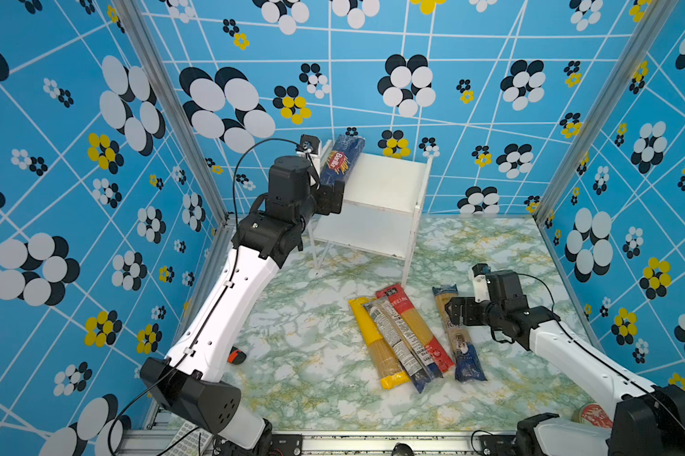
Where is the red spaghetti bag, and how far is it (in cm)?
(393, 294), 97.8 cm
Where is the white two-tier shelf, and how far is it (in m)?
(378, 211), 0.788 m
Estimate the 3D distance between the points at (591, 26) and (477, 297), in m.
0.702
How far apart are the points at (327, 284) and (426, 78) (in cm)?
65.5
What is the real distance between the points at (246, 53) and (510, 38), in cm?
66.0
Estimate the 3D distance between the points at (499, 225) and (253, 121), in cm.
89.7
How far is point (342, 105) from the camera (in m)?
0.947
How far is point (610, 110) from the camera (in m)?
0.908
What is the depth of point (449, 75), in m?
0.887
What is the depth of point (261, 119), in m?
0.974
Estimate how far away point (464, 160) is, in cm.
109.0
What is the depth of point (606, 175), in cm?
93.5
